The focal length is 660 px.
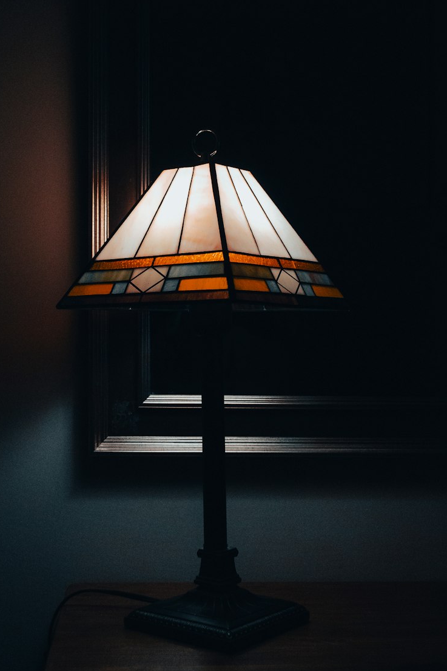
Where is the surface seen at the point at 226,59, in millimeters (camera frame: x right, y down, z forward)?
(5, -465, 1098)

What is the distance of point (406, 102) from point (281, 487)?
2.21 ft

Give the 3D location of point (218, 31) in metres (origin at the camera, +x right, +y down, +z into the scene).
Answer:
(-0.01, -0.51, 1.10)

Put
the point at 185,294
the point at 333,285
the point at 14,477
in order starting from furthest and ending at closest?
the point at 14,477
the point at 333,285
the point at 185,294

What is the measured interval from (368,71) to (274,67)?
159 mm

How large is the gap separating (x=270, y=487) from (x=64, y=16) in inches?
33.8

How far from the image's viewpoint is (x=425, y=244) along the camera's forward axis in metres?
1.10

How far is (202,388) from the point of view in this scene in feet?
2.73

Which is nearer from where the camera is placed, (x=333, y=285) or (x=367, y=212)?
(x=333, y=285)

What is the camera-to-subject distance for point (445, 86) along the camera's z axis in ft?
3.62

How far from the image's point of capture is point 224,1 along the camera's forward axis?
110cm

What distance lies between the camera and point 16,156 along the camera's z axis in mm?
1072

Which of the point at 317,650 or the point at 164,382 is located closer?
the point at 317,650

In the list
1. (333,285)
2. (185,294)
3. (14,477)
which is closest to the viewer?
(185,294)

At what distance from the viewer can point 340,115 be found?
1.10 meters

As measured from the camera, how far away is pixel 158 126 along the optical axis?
3.61 feet

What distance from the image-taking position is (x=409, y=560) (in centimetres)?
111

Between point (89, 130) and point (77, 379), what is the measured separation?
1.35ft

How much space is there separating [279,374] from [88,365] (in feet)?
1.03

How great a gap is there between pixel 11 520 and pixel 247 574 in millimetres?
389

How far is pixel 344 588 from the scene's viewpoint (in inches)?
38.8

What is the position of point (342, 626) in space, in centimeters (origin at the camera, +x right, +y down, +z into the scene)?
(15, 36, 84)

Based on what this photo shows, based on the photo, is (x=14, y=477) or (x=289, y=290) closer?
(x=289, y=290)
